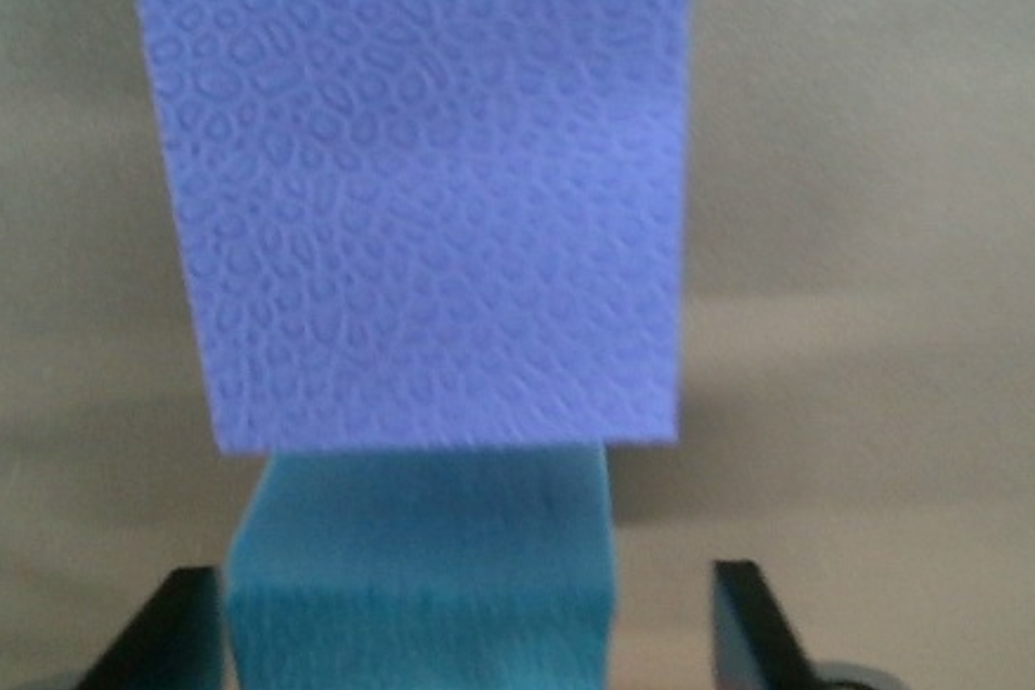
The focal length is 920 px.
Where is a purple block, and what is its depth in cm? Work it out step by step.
Position in the image: (424, 147)
Edges: (174, 207), (682, 191)
Apparent size = √((682 - 174)² + (207 - 191)²) = 508 px
Actual size ≈ 6.1 cm
Distance = focal length · actual size / apparent size = 920 · 6.1 / 508 = 11.0 cm
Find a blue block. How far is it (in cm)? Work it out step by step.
Position in the image: (419, 596)
Edges: (232, 634), (606, 634)
Apparent size = 606 - 232 = 374 px
Actual size ≈ 5.4 cm
Distance = focal length · actual size / apparent size = 920 · 5.4 / 374 = 13.3 cm
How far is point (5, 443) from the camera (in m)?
0.191
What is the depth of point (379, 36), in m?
0.102
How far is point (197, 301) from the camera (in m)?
0.113
